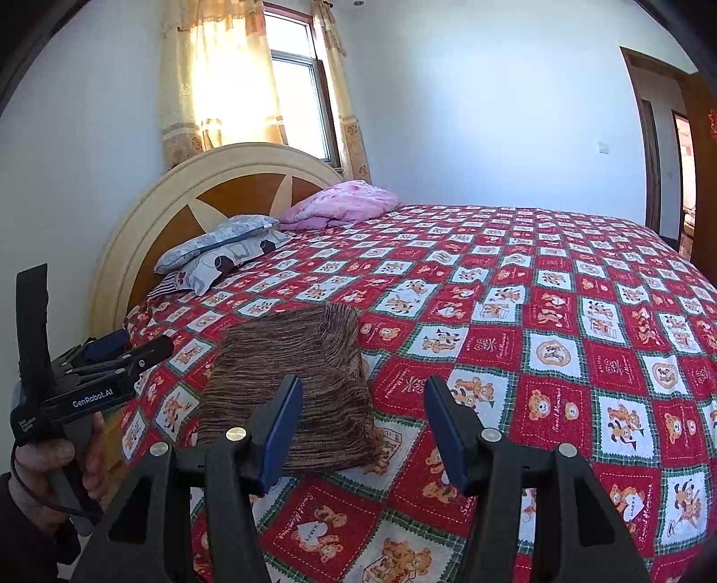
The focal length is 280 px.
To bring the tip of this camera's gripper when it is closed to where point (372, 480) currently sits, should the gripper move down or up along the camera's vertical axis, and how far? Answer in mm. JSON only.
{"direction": "down", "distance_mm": 115}

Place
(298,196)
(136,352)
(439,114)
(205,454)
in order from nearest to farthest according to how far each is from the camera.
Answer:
1. (205,454)
2. (136,352)
3. (298,196)
4. (439,114)

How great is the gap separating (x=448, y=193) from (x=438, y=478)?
91.92 inches

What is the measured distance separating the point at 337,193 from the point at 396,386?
4.181 ft

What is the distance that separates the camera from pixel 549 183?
1633 mm

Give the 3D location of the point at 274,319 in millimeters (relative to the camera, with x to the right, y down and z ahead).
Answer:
(-129, 17, 397)

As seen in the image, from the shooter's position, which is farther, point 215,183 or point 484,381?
point 215,183

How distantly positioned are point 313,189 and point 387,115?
1192mm

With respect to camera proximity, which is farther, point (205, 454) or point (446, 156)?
point (446, 156)

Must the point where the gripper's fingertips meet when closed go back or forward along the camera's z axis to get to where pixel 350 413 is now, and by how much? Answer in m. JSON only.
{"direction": "forward", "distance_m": 0.121}

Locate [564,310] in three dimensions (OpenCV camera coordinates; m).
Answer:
(0.332, 0.002, 0.361)

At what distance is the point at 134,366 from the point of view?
129 mm

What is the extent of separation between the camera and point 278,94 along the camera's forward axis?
3.995 ft

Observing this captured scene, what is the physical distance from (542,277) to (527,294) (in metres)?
0.08

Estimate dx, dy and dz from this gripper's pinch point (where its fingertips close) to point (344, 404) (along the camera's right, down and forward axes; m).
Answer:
(-0.017, 0.056, 0.128)

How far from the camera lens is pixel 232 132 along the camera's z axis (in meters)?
1.11

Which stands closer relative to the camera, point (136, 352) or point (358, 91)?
point (136, 352)

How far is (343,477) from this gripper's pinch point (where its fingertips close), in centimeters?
14.7

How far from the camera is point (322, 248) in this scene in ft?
3.01

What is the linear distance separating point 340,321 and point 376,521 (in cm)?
25.9

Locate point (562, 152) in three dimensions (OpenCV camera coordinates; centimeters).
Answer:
(157.0, -121.6, 144.9)

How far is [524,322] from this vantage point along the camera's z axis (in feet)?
1.18

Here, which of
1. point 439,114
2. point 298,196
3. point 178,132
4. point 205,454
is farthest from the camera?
point 439,114

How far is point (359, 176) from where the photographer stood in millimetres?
1864

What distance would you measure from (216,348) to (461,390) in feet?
1.27

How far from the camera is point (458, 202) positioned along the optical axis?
6.918ft

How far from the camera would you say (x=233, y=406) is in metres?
0.26
